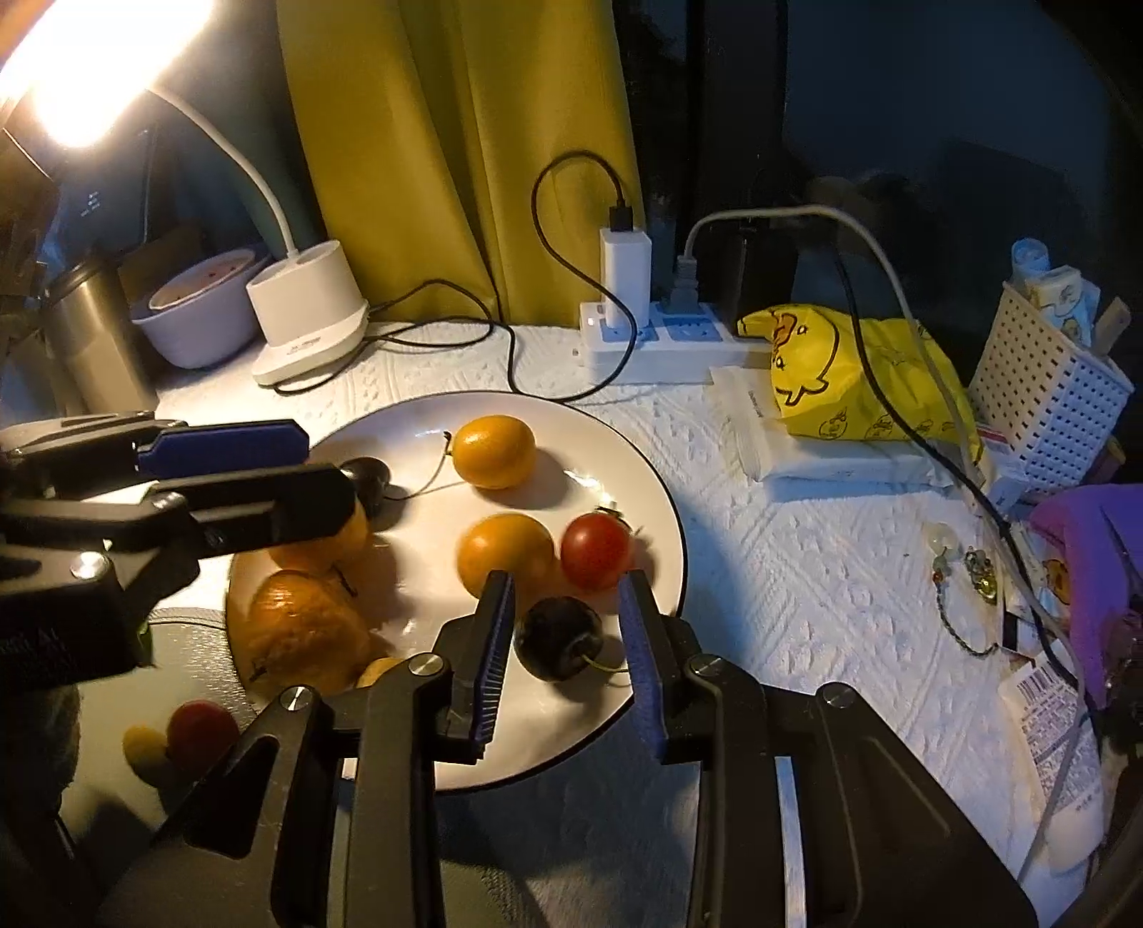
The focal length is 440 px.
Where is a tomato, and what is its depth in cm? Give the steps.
Pixel: (597, 540)
Edges: (596, 510), (596, 590)
Apparent size = 590 - 510 = 80 px
Physical size ≈ 2.8 cm
Depth = focal length * physical size / apparent size = 440 * 2.8 / 80 = 15.4 cm
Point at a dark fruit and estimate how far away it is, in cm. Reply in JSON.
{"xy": [561, 629], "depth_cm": 12.5}
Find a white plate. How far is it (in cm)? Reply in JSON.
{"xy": [411, 591], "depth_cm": 15.9}
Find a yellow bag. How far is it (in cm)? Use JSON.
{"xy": [823, 394], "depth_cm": 17.6}
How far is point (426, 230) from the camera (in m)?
0.281
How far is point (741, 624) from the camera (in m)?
0.149
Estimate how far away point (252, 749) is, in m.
0.047
